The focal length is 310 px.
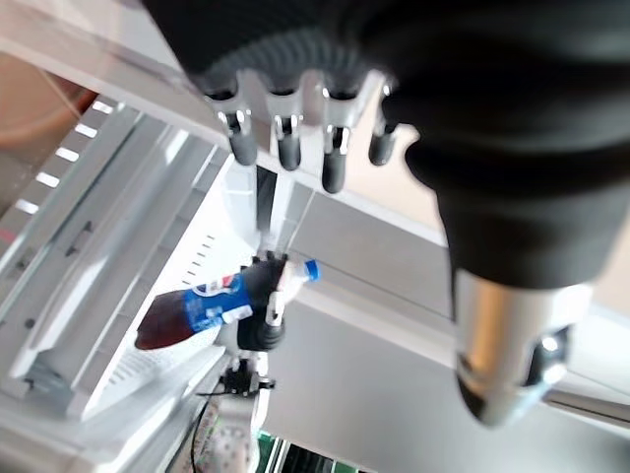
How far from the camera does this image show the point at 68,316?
0.996 feet

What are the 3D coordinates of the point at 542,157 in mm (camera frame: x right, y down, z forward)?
(38, -17, 53)

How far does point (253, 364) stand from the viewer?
0.382 m

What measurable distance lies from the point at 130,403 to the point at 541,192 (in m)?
0.407

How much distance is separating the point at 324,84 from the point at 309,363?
79.5 centimetres

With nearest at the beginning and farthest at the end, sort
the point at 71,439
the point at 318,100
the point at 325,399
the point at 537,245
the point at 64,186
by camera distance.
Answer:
the point at 537,245 → the point at 318,100 → the point at 71,439 → the point at 64,186 → the point at 325,399

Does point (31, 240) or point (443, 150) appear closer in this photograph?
point (443, 150)

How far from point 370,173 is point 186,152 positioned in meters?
0.257

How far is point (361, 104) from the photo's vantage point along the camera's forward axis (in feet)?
0.456

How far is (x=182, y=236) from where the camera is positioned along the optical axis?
13.00 inches

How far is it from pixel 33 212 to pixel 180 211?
158mm

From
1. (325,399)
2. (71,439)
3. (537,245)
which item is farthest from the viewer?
(325,399)

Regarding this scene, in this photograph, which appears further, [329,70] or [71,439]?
[71,439]

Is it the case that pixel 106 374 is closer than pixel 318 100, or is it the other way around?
pixel 318 100

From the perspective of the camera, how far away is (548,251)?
61 mm

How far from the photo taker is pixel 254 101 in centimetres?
21.4

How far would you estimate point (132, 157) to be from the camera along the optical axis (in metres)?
0.367

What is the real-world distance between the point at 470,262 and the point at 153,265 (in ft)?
1.058

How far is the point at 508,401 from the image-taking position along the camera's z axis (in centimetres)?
9.4

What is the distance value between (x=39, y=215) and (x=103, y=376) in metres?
0.194

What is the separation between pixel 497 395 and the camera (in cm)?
9.4

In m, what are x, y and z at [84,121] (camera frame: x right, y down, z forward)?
(-0.292, -0.163, 0.382)

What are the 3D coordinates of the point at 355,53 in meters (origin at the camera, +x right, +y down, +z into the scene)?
(0.007, -0.044, 0.069)
